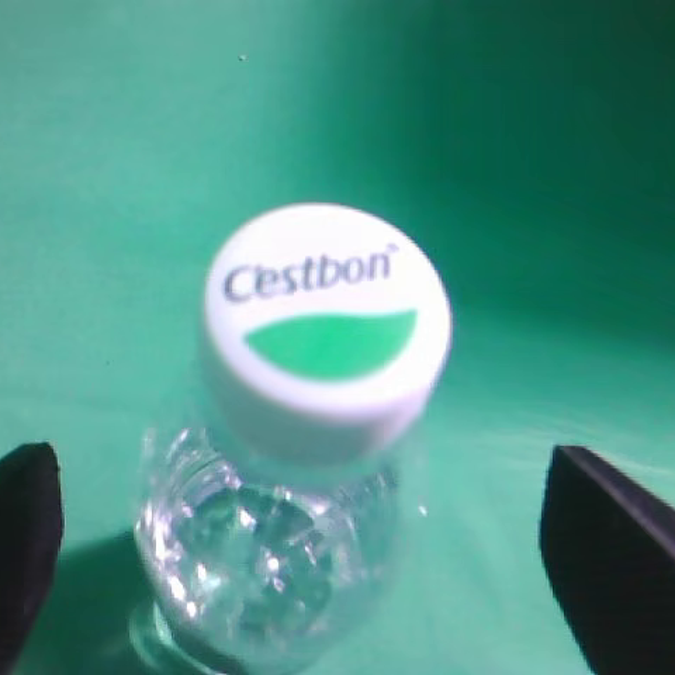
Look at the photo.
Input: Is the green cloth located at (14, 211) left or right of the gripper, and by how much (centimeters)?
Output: Around 13 cm left.
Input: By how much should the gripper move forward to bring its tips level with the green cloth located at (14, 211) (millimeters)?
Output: I'd say 207 mm.
